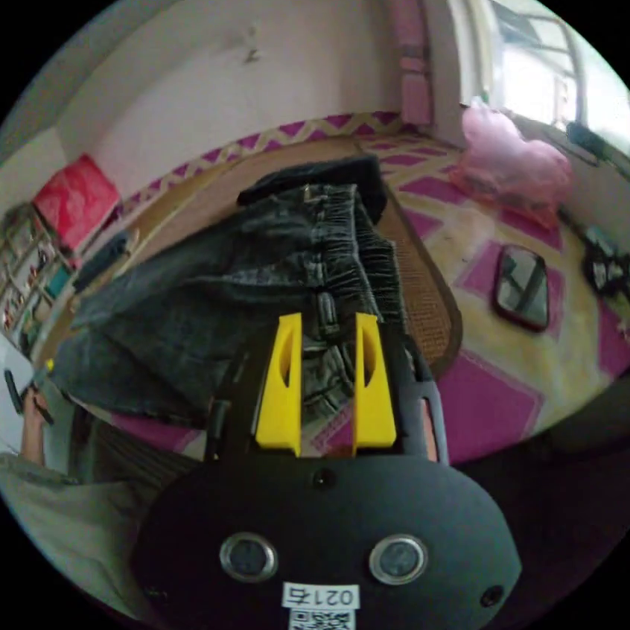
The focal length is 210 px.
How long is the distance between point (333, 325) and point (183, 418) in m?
0.29

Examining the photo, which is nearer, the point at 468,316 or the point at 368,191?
the point at 468,316

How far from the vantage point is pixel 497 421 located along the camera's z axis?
0.20 metres

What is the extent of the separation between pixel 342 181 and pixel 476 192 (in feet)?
1.57

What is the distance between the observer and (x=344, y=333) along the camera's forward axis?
29.6cm

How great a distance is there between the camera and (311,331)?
320 millimetres

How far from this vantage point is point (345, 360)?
26.1 centimetres

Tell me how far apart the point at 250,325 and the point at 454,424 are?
36.1 centimetres

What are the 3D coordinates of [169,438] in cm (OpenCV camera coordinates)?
(-25.7, 21.2, 28.3)

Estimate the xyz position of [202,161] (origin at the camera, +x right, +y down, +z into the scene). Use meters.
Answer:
(-1.273, -1.670, 1.795)

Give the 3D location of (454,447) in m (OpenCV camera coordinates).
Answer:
(0.180, 0.175, 0.206)

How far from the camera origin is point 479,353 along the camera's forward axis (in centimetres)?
26.7

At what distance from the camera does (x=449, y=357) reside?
0.26 meters

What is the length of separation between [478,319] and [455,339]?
0.08m

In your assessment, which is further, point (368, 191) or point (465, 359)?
point (368, 191)

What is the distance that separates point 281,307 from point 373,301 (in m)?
0.16

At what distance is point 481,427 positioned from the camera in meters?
0.21

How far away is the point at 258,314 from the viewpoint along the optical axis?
14.79 inches

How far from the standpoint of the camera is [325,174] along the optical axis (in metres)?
0.52

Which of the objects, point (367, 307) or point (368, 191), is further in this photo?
point (368, 191)

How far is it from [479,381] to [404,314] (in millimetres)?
157
